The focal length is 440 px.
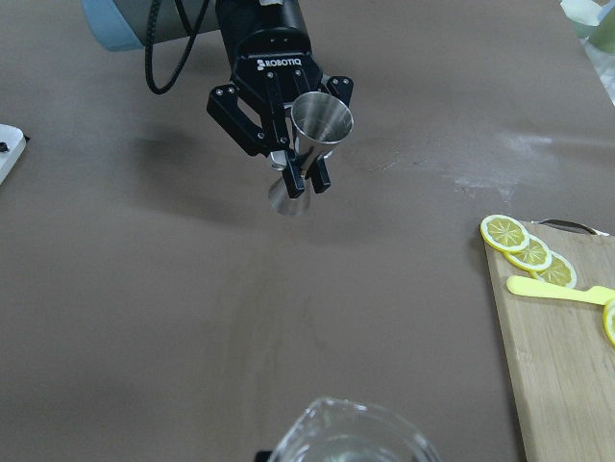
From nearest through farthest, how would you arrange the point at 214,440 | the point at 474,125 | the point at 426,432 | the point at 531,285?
the point at 214,440 < the point at 426,432 < the point at 531,285 < the point at 474,125

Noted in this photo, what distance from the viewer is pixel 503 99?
0.755m

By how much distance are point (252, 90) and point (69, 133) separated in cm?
32.5

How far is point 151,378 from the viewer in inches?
15.51

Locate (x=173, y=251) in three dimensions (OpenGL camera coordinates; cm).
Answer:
(-14.4, -2.4, -47.5)

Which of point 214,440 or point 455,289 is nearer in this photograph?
point 214,440

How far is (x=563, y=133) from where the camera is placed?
72.3 centimetres

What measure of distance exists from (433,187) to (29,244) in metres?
0.482

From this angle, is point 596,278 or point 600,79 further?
point 600,79

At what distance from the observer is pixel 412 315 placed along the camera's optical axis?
0.475 meters

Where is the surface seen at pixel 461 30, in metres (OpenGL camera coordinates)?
(0.305, 0.396, -0.883)

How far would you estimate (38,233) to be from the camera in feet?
1.516

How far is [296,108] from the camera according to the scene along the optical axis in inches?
12.57

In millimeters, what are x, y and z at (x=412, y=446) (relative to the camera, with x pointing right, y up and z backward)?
(92, -190, -390)

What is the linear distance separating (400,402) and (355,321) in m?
0.088

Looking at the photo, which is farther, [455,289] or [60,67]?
[60,67]

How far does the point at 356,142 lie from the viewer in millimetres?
628

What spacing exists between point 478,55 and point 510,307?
0.551 meters

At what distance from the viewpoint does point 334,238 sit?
0.521 metres

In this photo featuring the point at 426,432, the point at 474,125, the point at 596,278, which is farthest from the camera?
the point at 474,125

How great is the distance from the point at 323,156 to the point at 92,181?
31.3 centimetres

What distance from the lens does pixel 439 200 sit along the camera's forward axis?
1.920ft

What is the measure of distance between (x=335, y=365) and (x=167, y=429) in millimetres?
159
